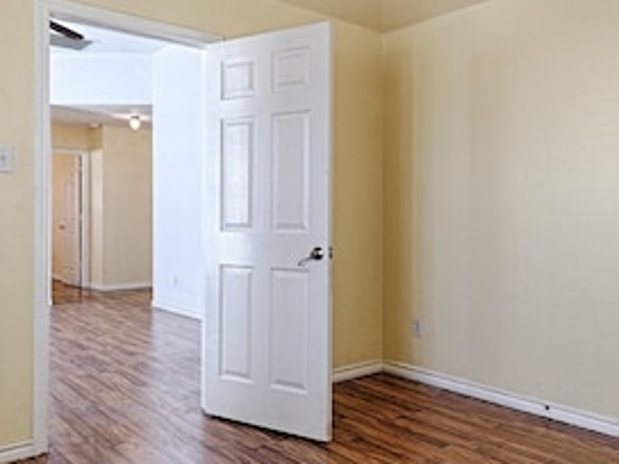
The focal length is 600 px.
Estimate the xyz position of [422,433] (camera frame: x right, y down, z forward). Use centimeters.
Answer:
(62, 108, 322)

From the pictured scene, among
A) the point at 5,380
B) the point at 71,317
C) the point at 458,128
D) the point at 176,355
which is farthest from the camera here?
the point at 71,317

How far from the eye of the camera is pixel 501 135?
3.61 metres

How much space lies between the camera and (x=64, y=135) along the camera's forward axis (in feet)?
30.9

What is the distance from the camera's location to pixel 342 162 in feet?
13.6

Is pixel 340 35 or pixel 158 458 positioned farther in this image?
pixel 340 35

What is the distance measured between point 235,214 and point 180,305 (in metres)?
3.90

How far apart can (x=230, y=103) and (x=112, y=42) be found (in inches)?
155

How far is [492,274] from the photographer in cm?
371

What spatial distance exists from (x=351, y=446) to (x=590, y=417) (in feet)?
4.36

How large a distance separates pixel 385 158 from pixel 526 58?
1285 millimetres

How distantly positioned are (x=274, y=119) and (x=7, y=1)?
4.45 ft

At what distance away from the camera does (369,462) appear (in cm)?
287

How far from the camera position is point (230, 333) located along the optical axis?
350 centimetres

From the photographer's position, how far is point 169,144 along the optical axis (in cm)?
743

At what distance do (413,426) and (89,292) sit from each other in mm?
6702

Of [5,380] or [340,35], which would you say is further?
[340,35]

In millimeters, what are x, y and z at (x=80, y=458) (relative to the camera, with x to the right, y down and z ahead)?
(-1074, 1076, 3019)

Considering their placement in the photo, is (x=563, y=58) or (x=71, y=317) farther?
(x=71, y=317)

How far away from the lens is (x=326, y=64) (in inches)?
121

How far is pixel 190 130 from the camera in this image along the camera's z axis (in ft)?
23.0

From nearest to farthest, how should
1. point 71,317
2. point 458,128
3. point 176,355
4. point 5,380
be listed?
1. point 5,380
2. point 458,128
3. point 176,355
4. point 71,317

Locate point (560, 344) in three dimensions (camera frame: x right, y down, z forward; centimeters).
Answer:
(145, 64, 333)
